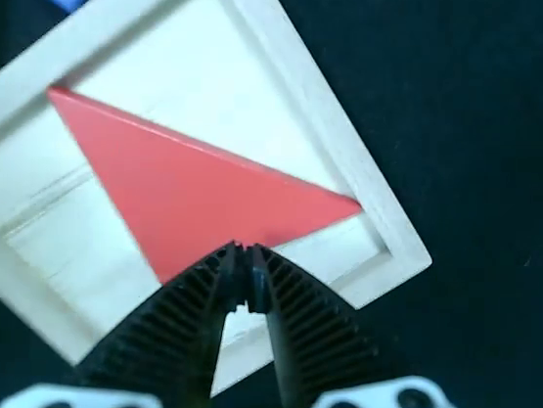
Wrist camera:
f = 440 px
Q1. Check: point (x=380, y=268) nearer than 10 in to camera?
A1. Yes

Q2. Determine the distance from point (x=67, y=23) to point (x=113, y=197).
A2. 2.1 in

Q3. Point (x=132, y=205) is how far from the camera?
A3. 5.7 in

